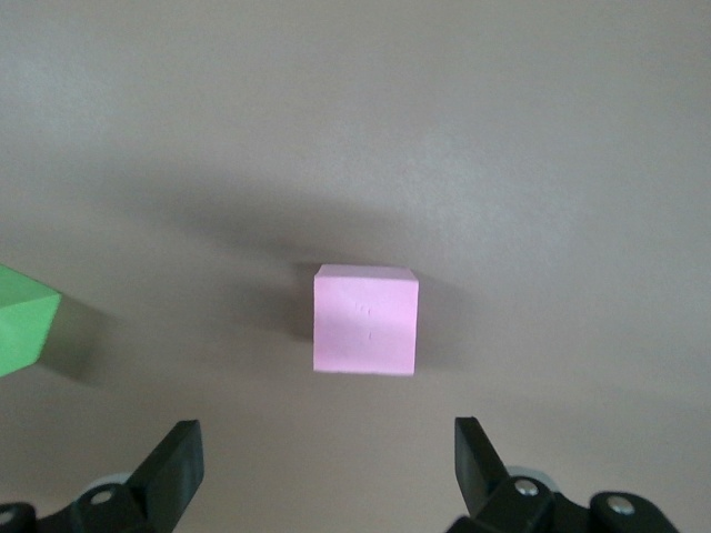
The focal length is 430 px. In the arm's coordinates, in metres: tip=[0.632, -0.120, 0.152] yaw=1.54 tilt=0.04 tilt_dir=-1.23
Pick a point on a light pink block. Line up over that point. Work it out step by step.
Light pink block: pixel (366, 319)
Going straight down, the gripper lands at: (344, 343)
Error right in the image ≈ 0.014 m
Error up in the image ≈ 0.015 m
Image right, in the arm's axes = (cos(yaw), sin(yaw)) = (cos(1.54), sin(1.54)) = (0.031, 1.000)
Image up, in the arm's axes = (-sin(yaw), cos(yaw)) = (-1.000, 0.031)
Move = error right × image right + error up × image up = 0.014 × (0.031, 1.000) + 0.015 × (-1.000, 0.031) = (-0.015, 0.014) m
Goal = tip + move = (0.632, -0.120) + (-0.015, 0.014) = (0.617, -0.106) m
Length of the move = √((-0.015)² + 0.014²) = 0.021 m
Lined up to begin with (within 0.02 m)? 0.021 ≥ 0.02, so no
